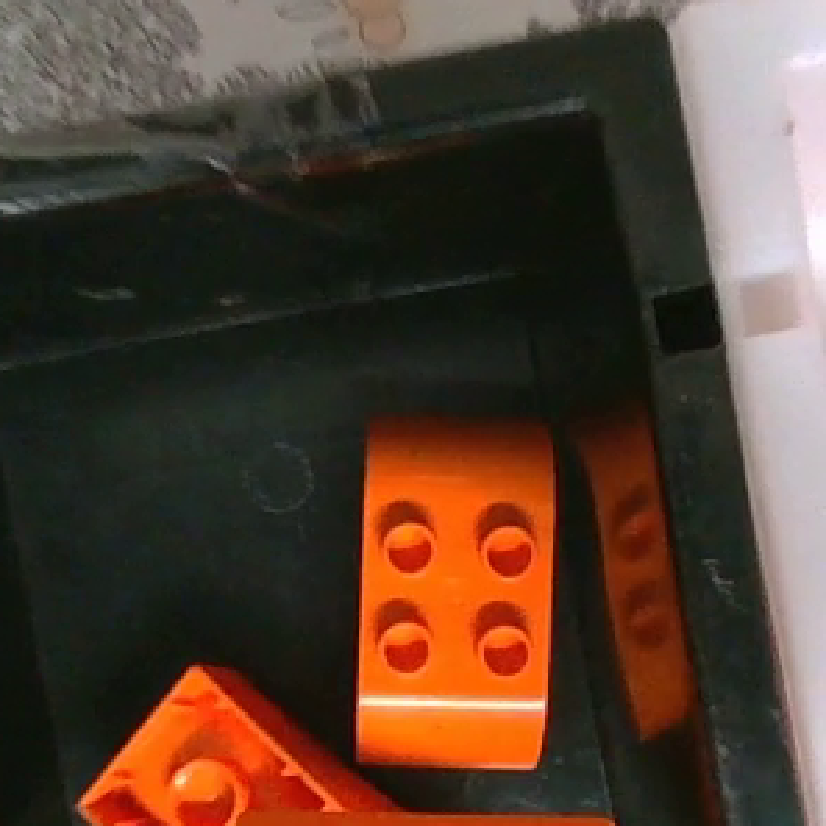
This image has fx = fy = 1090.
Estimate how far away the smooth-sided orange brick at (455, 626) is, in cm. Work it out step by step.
Physical size: about 5.8 cm
Edge pixels: (450, 764), (463, 420)
Size in the image = sqrt((463 - 450)^2 + (764 - 420)^2) = 344 px
Distance = focal length * physical size / size in the image = 1090 * 5.8 / 344 = 18.4 cm
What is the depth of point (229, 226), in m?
0.138
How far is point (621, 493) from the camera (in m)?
0.146
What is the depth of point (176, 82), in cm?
19.7
